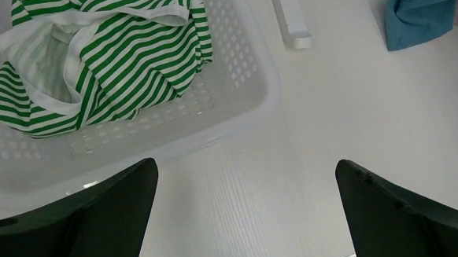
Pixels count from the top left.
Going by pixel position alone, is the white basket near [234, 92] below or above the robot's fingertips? above
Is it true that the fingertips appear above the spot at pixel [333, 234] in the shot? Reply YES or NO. YES
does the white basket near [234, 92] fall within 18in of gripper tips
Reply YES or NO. YES
